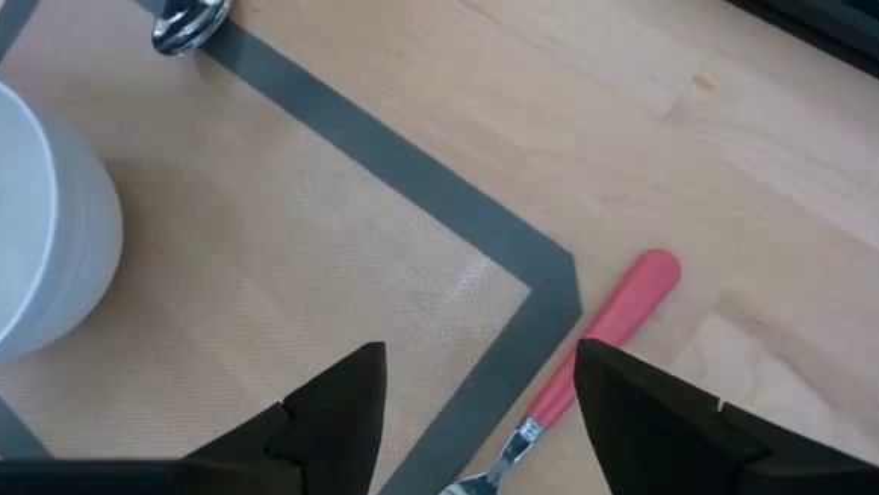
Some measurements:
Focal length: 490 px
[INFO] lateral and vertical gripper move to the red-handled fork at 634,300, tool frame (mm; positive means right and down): +81, +33
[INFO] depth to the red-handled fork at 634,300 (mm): 223
